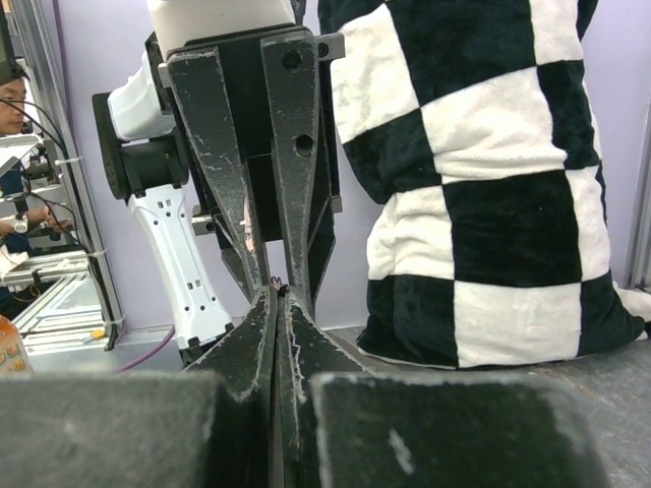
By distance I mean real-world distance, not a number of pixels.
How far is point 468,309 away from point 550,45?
0.356 meters

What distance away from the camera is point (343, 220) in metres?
0.815

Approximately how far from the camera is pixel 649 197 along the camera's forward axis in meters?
0.845

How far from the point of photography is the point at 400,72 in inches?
23.33

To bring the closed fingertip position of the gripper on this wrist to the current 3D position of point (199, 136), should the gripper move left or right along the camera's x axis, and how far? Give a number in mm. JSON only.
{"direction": "left", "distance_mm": 35}

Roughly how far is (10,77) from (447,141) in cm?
58.0

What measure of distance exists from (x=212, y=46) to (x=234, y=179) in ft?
0.181

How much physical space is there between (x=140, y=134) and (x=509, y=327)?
0.533 m

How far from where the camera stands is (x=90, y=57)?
68.4 centimetres

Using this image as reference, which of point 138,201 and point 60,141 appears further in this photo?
point 60,141

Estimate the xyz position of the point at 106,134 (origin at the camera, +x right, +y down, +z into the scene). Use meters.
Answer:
(-0.251, -0.125, 0.479)

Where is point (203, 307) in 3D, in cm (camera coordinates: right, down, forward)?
(-14.7, 7.6, 51.8)

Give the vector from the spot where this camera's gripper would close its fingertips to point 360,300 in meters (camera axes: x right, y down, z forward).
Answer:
(0.082, 0.092, 0.717)

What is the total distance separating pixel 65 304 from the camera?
3.240 ft

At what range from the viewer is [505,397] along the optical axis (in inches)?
1.34

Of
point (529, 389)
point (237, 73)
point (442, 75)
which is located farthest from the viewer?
point (442, 75)

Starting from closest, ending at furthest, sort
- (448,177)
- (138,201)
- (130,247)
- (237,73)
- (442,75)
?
(237,73), (138,201), (442,75), (448,177), (130,247)

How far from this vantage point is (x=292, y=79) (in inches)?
6.77

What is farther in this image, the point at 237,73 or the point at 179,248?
the point at 179,248

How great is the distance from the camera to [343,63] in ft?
2.096

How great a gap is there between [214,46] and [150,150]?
37.3cm

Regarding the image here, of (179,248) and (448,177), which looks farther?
(448,177)

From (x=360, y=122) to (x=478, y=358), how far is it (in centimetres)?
38.1

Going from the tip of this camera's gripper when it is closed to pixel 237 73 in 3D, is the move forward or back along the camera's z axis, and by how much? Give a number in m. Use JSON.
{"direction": "forward", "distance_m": 0.031}

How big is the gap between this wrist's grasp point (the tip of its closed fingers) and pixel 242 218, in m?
0.041

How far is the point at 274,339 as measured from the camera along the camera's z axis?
9.8 cm

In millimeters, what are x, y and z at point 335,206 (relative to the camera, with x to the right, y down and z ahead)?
(4, -19, 231)
